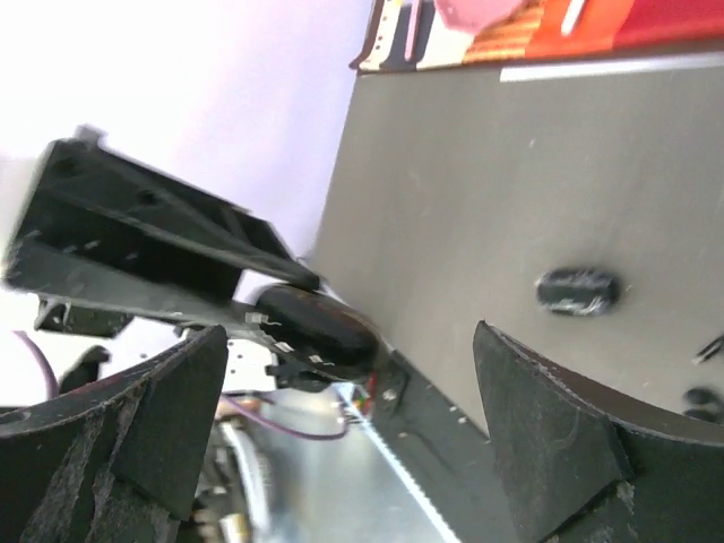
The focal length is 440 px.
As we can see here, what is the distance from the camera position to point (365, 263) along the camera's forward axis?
0.67 m

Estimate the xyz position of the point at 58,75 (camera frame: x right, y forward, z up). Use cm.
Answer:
(-40.8, 58.8, 26.9)

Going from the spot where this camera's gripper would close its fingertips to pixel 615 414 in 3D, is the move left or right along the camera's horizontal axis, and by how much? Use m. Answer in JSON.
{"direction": "right", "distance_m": 0.048}

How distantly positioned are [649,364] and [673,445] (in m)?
0.32

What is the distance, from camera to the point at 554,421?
8.9 cm

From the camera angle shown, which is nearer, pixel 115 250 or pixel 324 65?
pixel 115 250

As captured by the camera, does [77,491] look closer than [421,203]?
Yes

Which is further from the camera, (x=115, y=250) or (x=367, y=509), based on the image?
(x=367, y=509)

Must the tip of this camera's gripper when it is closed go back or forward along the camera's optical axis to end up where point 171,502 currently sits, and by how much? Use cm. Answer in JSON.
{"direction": "back", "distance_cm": 4.6}

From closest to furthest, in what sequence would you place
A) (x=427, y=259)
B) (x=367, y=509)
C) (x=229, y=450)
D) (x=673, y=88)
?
(x=673, y=88), (x=427, y=259), (x=367, y=509), (x=229, y=450)

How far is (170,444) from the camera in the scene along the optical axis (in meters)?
0.10

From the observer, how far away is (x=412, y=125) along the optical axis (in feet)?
1.96

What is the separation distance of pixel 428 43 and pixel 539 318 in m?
0.39

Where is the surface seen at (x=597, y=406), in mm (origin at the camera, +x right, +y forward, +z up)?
(44, 81, -24)

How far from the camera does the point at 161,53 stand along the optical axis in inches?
24.88

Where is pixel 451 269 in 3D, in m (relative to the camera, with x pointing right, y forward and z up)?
(0.103, 0.510, 0.006)

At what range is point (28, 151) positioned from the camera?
603mm

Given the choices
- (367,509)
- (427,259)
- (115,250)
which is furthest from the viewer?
(367,509)

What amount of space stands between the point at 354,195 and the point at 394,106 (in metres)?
0.15

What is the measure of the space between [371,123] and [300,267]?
0.55 meters

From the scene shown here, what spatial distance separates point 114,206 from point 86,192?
0.01 metres

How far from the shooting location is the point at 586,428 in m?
0.08

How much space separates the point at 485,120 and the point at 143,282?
41.3cm

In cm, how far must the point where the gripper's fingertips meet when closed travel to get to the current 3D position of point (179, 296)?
7.9

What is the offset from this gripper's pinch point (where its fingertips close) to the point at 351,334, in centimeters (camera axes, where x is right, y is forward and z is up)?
(0.0, 1.2, -0.1)

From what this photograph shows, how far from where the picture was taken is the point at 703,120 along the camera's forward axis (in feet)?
1.01

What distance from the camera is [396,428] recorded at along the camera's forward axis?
0.56 meters
